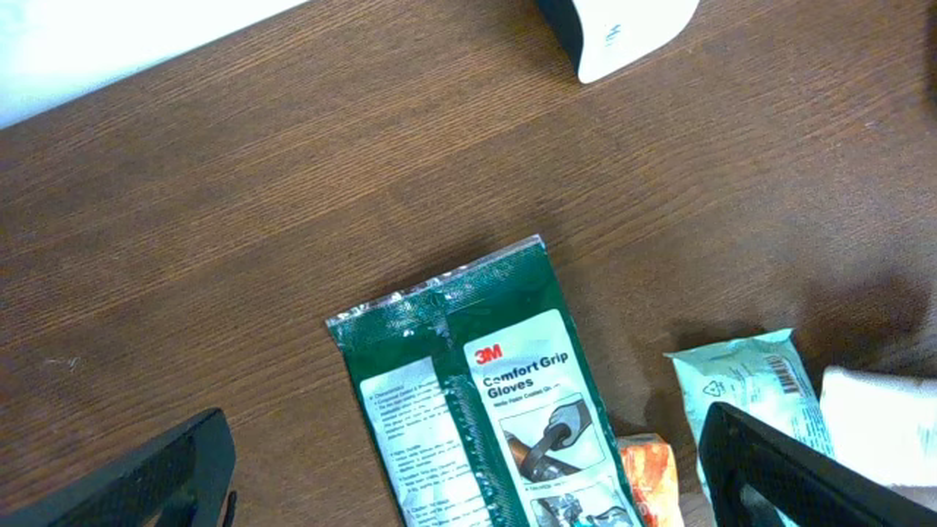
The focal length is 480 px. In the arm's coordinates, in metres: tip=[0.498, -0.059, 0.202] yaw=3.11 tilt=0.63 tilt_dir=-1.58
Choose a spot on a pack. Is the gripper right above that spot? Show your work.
Pack: at (483, 407)
Spot straight below the gripper: (473, 376)
Error right in the picture ≈ 0.006 m
Error up in the picture ≈ -0.018 m
Picture right, in the arm's axes = (cos(yaw), sin(yaw)) = (cos(3.11), sin(3.11)) = (-1.000, 0.032)
Picture up, in the arm's axes = (-sin(yaw), cos(yaw)) = (-0.032, -1.000)
Move = error right * picture right + error up * picture up = 0.006 * (-1.000, 0.032) + (-0.018) * (-0.032, -1.000) = (-0.005, 0.018) m
Target = tip + move = (0.498, -0.059) + (-0.005, 0.018) = (0.493, -0.041) m
Length of the move = sqrt((-0.005)^2 + 0.018^2) = 0.019 m
Lined up (within 0.02 m)? 0.019 < 0.02, so yes
